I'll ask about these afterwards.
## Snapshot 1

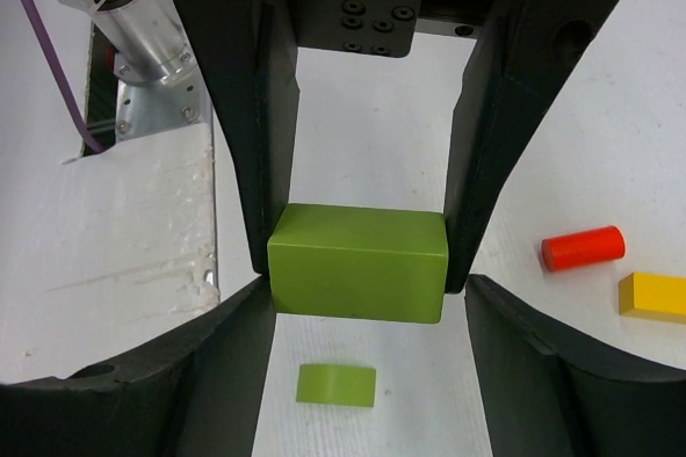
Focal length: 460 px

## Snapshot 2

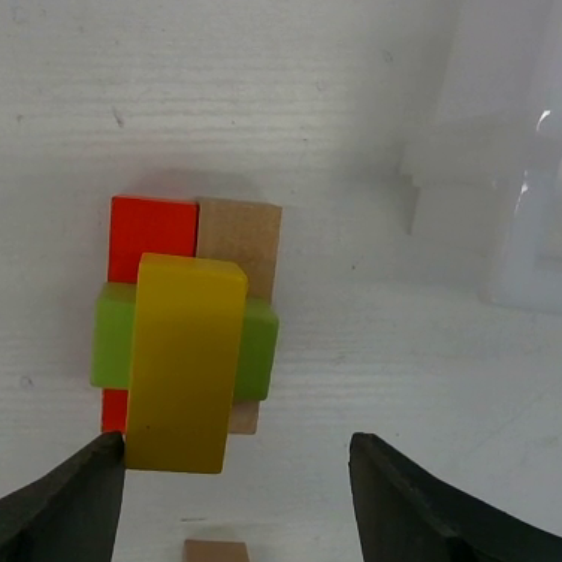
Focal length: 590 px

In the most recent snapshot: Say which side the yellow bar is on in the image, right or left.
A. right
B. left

B

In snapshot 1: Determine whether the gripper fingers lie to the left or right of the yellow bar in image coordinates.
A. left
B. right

A

